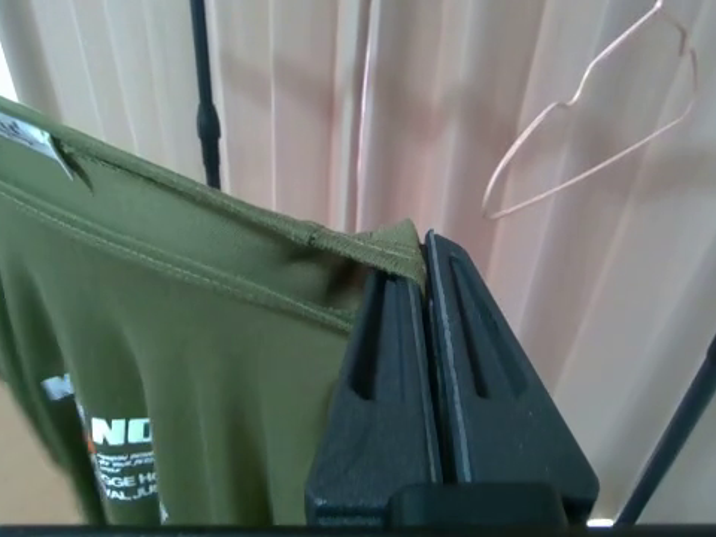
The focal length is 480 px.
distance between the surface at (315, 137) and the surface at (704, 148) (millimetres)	638
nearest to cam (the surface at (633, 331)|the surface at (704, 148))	surface at (704, 148)
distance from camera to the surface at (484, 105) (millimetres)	745
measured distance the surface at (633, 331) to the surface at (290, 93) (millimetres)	738
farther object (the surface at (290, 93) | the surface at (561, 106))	surface at (290, 93)
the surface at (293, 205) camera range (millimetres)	1020
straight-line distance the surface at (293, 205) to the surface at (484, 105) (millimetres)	447
